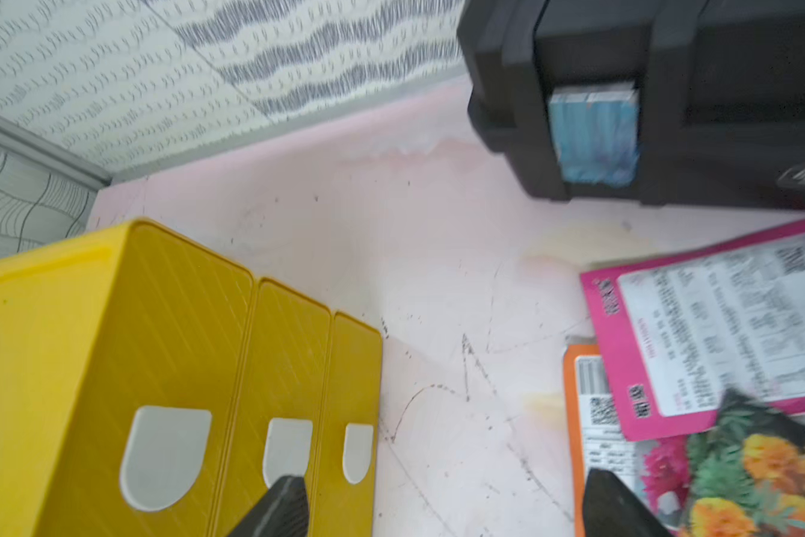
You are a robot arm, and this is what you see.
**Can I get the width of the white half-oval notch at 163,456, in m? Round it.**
0.03 m

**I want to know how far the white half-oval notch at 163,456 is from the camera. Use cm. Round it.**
17 cm

